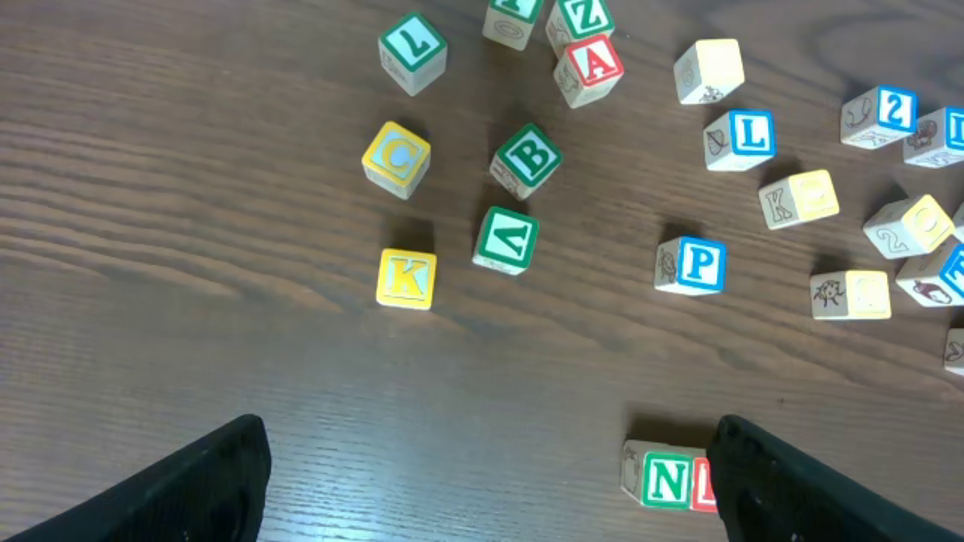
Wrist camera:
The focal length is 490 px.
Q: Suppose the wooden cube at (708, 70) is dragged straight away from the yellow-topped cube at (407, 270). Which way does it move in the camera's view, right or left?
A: right
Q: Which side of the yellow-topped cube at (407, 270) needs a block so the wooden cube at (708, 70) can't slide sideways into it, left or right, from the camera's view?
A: right
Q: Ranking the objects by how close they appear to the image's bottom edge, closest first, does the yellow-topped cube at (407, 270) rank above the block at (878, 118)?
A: yes
